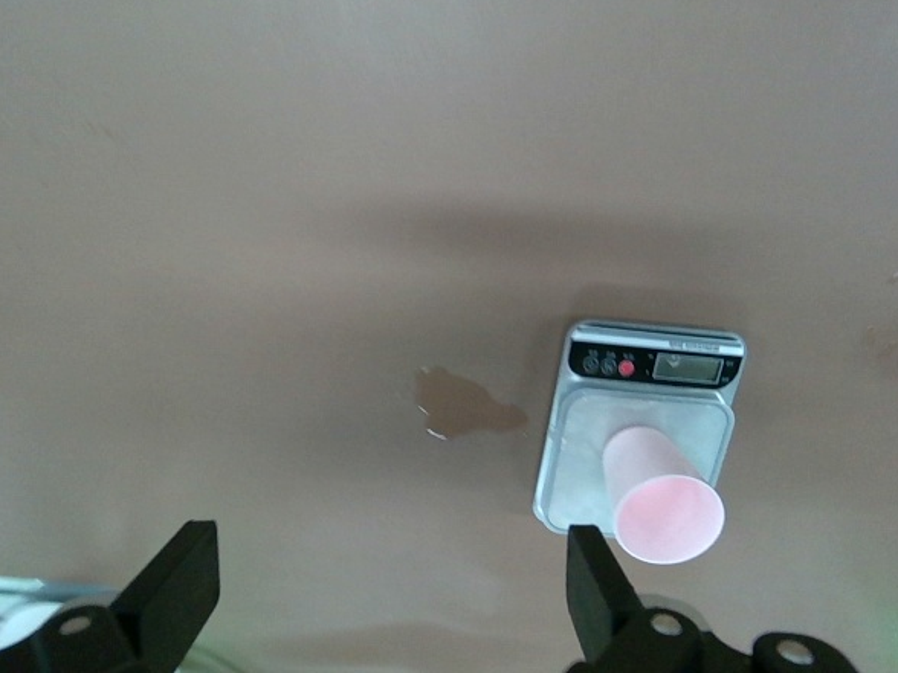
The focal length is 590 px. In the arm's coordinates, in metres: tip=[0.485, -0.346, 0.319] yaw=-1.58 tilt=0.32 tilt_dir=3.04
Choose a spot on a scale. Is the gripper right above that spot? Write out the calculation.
Scale: pixel (666, 379)
Where the gripper would land: (430, 228)
Error right in the picture ≈ 0.190 m
Error up in the picture ≈ -0.121 m
Picture right, in the arm's axes = (cos(yaw), sin(yaw)) = (cos(-1.58), sin(-1.58)) = (-0.009, -1.000)
Picture up, in the arm's axes = (-sin(yaw), cos(yaw)) = (1.000, -0.009)
Move = error right · picture right + error up · picture up = 0.190 · (-0.009, -1.000) + (-0.121) · (1.000, -0.009) = (-0.123, -0.189) m
New position = tip + move = (0.485, -0.346) + (-0.123, -0.189) = (0.362, -0.535) m
Distance to move = √((-0.123)² + (-0.189)²) = 0.225 m
Lined up (within 0.02 m)? 0.225 ≥ 0.02, so no
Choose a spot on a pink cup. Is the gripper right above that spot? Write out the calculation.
Pink cup: pixel (669, 516)
Where the gripper would land: (430, 228)
Error right in the picture ≈ 0.169 m
Error up in the picture ≈ -0.177 m
Picture right, in the arm's axes = (cos(yaw), sin(yaw)) = (cos(-1.58), sin(-1.58)) = (-0.009, -1.000)
Picture up, in the arm's axes = (-sin(yaw), cos(yaw)) = (1.000, -0.009)
Move = error right · picture right + error up · picture up = 0.169 · (-0.009, -1.000) + (-0.177) · (1.000, -0.009) = (-0.179, -0.167) m
New position = tip + move = (0.485, -0.346) + (-0.179, -0.167) = (0.306, -0.513) m
Distance to move = √((-0.179)² + (-0.167)²) = 0.245 m
Lined up (within 0.02 m)? 0.245 ≥ 0.02, so no
